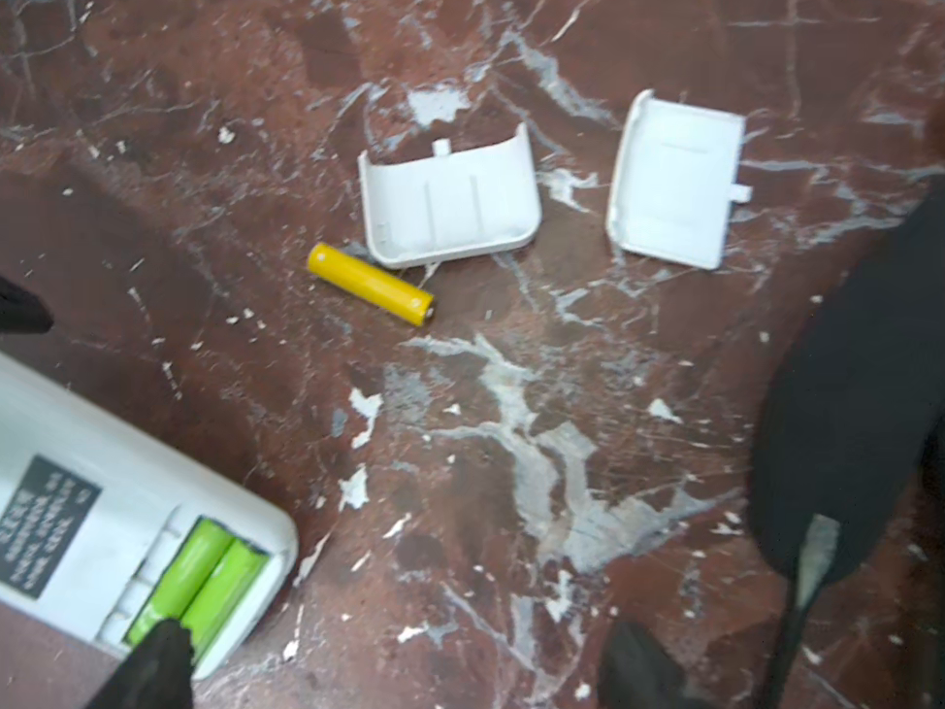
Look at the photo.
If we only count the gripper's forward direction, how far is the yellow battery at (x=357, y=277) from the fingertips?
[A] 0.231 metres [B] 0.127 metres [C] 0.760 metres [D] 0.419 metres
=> B
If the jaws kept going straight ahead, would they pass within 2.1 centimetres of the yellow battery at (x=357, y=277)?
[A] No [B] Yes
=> B
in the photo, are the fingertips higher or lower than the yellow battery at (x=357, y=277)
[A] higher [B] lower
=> B
